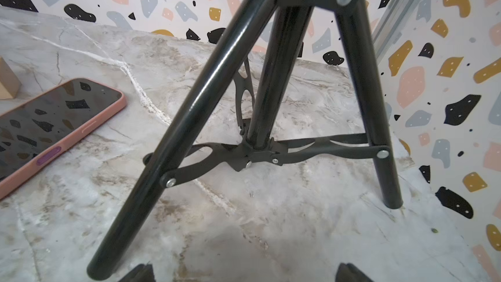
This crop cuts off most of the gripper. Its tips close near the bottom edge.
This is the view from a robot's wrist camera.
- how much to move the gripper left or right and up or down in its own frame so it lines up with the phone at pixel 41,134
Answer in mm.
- In the gripper's own frame, pointing the fingers straight at the phone at pixel 41,134 calls for a shift of 191 mm to the left and 29 mm up.
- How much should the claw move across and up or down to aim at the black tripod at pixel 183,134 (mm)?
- Shift it 36 mm to the left and 52 mm up.
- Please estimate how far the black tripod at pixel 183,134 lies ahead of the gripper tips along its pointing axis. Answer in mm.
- Roughly 40 mm.
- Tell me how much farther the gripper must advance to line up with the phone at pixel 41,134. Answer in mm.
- Around 107 mm forward.
